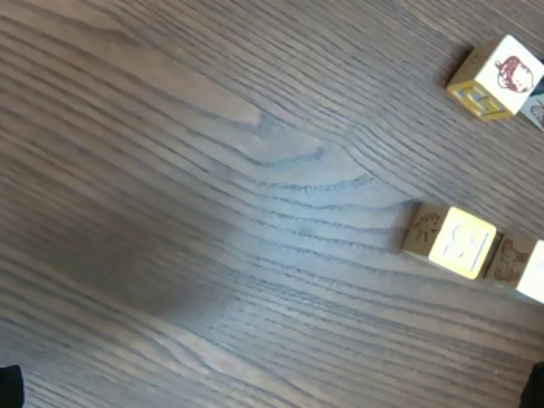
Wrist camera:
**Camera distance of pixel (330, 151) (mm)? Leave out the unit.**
281

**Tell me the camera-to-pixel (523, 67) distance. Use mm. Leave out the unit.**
269

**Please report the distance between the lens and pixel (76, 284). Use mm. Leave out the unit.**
255

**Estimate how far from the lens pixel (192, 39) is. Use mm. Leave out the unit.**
262

